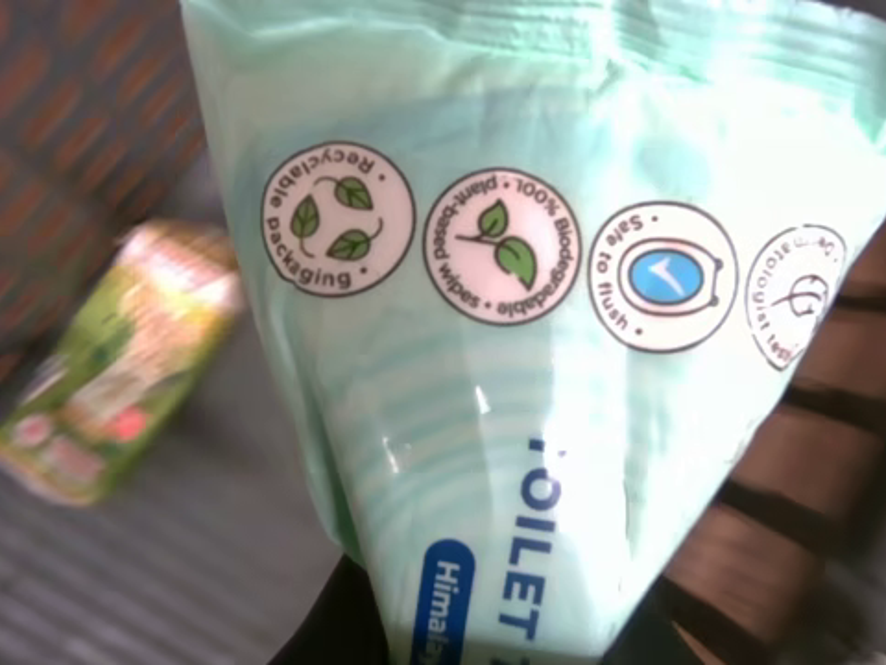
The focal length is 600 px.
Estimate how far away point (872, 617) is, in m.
0.130
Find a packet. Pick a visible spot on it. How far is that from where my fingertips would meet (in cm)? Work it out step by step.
Where the fingertips would meet: pixel (466, 546), depth ≈ 9.5 cm
Packet: pixel (115, 379), depth ≈ 27.9 cm
Ahead = object depth - fingertip depth = 27.9 - 9.5 = 18.4 cm
Right of the fingertips ≈ -16.7 cm
Down from the fingertips ≈ -1.2 cm
Straight-line distance = √(ahead² + right² + down²) = √(18.4² + (-16.7)² + (-1.2)²) = 24.9 cm
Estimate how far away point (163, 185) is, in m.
0.289
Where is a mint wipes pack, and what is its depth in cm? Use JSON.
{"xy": [558, 191], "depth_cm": 8.0}
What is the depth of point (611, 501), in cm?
7.1
